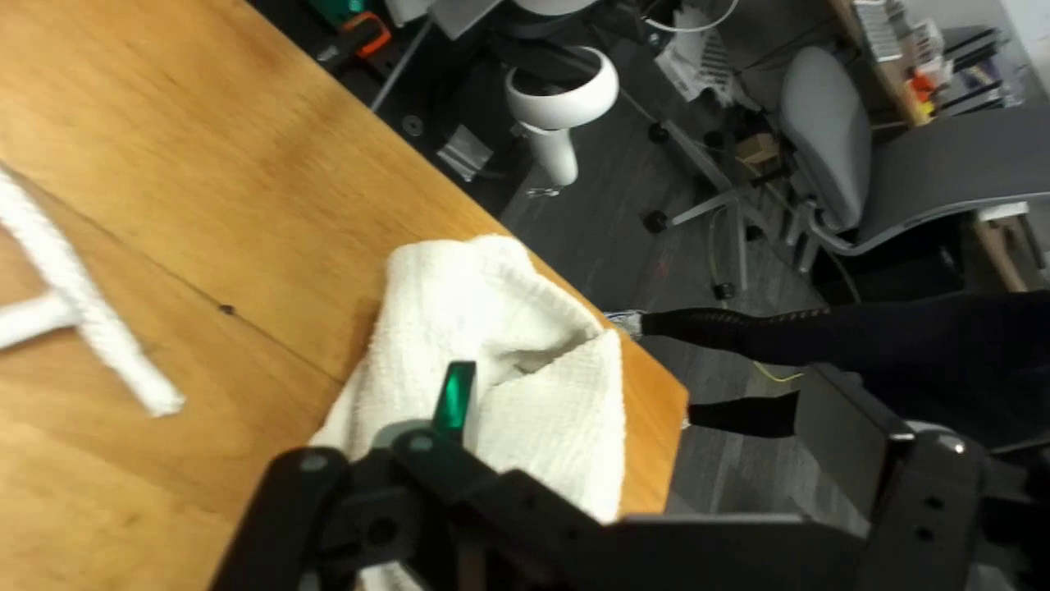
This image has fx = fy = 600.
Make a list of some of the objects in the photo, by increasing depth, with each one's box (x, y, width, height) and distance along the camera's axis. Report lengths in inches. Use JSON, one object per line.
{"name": "white rope", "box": [0, 167, 184, 249], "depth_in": 8.6}
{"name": "white cloth", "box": [310, 236, 316, 286], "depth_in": 11.2}
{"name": "white VR controller", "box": [504, 46, 115, 141], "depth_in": 20.0}
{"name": "gray office chair", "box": [779, 48, 271, 225], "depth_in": 62.0}

